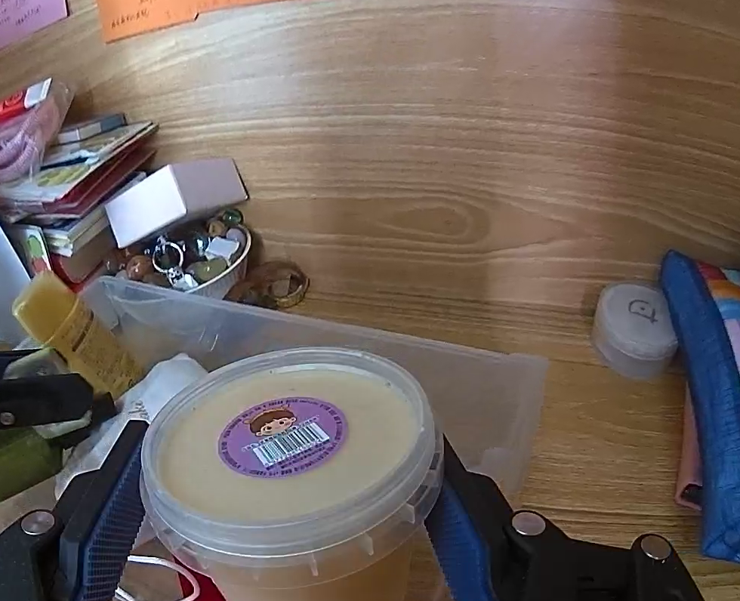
- range to point <218, 85>: 28.8 centimeters
- range to point <501, 143>: 26.9 centimeters
- range to point <232, 560>: 7.3 centimeters
- range to point <591, 56>: 22.1 centimeters
- range to point <439, 96>: 26.2 centimeters
- range to point <618, 296>: 28.2 centimeters
